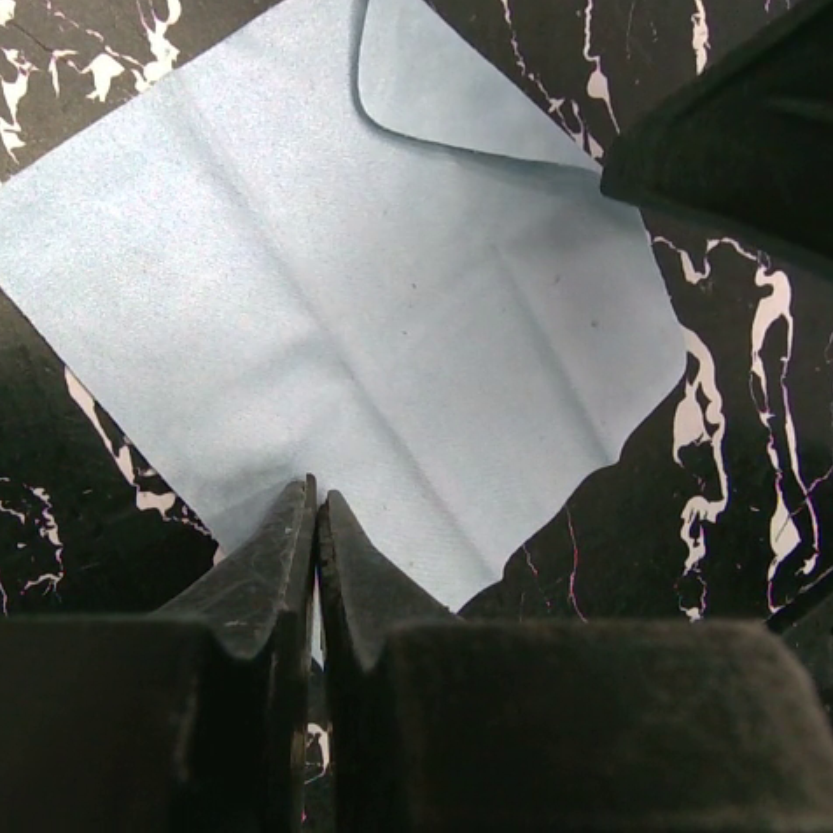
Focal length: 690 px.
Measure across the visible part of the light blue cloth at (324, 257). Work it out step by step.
True size ≈ 13.7 cm
Endpoints: (166, 77), (550, 516)
Size in pixels = √((550 - 166)² + (516 - 77)²) = 583 px
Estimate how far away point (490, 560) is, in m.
0.174
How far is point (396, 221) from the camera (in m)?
0.154
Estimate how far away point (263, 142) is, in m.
0.139
